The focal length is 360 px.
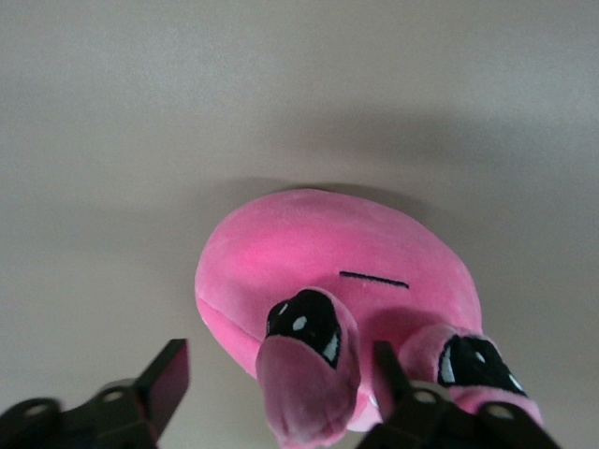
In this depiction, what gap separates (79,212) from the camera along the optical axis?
293mm

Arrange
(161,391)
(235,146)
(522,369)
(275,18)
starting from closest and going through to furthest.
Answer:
(161,391), (275,18), (235,146), (522,369)

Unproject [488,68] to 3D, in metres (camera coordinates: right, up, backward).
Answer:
(0.132, 0.113, -0.255)

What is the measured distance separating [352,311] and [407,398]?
0.06 meters

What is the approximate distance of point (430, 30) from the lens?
247mm

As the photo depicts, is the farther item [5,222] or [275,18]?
[5,222]

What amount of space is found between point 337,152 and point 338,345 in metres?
0.17

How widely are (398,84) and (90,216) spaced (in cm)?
26.1

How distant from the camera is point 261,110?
26.6cm

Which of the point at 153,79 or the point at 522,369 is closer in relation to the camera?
the point at 153,79

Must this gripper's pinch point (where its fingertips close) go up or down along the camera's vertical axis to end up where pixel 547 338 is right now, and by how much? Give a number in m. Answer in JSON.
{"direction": "down", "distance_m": 0.039}

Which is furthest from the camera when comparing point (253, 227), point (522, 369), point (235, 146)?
point (522, 369)

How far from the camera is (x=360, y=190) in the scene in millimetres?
285

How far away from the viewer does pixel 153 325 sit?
0.33 m

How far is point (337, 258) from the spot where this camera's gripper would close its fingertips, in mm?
56

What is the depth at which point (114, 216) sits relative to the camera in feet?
0.96

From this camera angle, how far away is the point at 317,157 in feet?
0.91

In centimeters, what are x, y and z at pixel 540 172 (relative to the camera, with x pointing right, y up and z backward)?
(18.5, 4.4, -28.0)

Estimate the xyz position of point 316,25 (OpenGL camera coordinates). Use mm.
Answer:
(10, 139, -247)

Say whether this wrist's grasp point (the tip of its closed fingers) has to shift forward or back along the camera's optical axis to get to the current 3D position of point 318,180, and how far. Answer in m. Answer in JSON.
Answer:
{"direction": "forward", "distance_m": 0.118}

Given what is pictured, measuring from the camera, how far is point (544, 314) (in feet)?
1.06

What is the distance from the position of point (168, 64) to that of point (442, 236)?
24.7 cm

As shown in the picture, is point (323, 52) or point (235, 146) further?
point (235, 146)

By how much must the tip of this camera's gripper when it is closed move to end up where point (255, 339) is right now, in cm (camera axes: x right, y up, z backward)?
(-1.3, 0.8, -1.5)

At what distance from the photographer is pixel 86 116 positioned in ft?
0.88

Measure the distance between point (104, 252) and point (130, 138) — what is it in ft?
0.33

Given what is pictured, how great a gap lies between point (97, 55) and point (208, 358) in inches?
10.45
